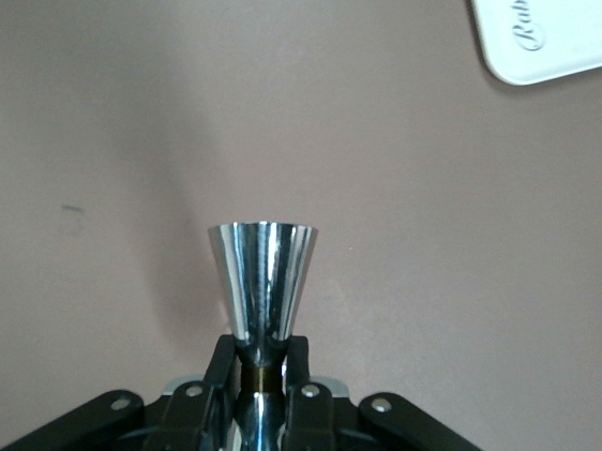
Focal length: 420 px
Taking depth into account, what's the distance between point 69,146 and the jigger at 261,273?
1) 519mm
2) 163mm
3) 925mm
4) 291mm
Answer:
4
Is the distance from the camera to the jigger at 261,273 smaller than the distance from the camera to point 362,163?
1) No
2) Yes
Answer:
2
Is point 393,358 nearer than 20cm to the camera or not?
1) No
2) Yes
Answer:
1
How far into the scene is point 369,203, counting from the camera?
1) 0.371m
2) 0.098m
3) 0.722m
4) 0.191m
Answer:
1
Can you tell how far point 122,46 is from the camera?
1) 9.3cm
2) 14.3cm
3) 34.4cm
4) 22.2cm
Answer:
3
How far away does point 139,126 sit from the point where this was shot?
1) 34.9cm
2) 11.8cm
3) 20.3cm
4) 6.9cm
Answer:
1
